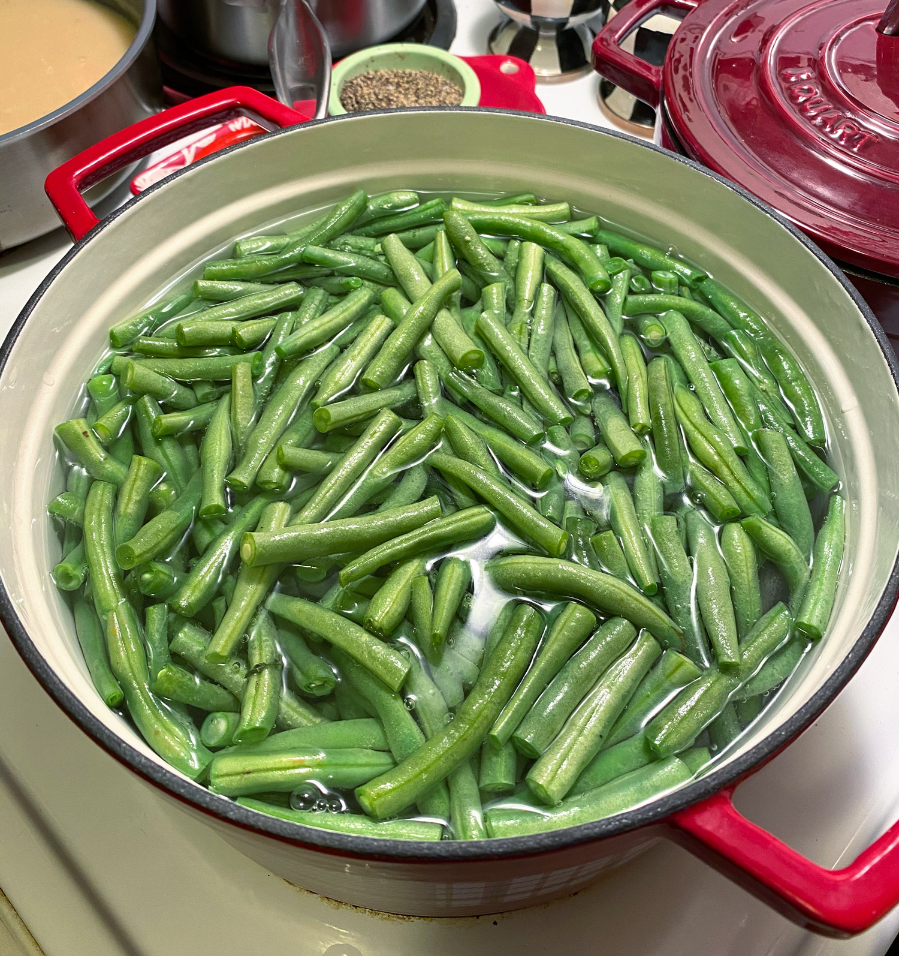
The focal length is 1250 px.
What is the length of the saucepan handle near <149, 143> at its widest or tallest, whichever is longer? Answer in a sentence.

The real-world length of the saucepan handle near <149, 143> comes to approximately 0.091 m.

Not the length, the width: how wide is the green bean near <461, 727>? Answer in a sentence.

Edge to edge, the green bean near <461, 727> spans 0.011 m.

Guess how far the green bean near <461, 727> is from the lens. Answer in a sentence.

The z-distance from the camera to the green bean near <461, 727> is 0.391 m.

Please estimate the real-world length of the small green bowl, taking its longest visible dimension. Answer in a sentence.

Physically, the small green bowl is about 0.071 m in length.

